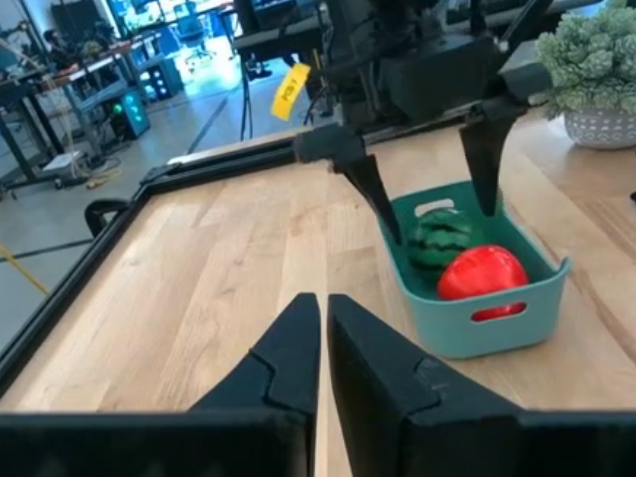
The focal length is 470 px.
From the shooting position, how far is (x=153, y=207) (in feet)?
2.341

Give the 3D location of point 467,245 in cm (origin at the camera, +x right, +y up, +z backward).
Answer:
(11.1, -0.5, -36.4)

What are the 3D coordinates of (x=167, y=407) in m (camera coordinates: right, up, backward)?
(-0.113, -0.127, -0.345)

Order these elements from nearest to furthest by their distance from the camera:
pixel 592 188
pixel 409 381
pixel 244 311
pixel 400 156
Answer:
1. pixel 409 381
2. pixel 244 311
3. pixel 592 188
4. pixel 400 156

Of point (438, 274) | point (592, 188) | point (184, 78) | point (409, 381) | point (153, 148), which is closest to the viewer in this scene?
point (409, 381)

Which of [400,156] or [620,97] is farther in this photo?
[400,156]

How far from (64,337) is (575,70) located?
0.573 meters

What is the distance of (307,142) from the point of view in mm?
319

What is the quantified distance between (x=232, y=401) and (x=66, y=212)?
12.759ft

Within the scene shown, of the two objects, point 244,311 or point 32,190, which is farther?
point 32,190

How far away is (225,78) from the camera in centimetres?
502.5

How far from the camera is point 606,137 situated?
1.664 feet

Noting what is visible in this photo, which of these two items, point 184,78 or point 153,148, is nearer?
point 153,148

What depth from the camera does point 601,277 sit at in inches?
14.17

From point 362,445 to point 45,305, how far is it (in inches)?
20.52

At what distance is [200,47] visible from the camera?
4.811m

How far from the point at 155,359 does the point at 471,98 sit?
318 millimetres

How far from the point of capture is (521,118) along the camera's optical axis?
65.0 cm

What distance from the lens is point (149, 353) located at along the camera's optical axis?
1.330 ft

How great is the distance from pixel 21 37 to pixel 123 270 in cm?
427.8

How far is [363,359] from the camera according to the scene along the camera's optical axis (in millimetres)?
76

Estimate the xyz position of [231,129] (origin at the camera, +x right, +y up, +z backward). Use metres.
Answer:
(-0.718, 0.899, -3.839)

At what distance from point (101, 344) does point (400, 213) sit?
0.989ft
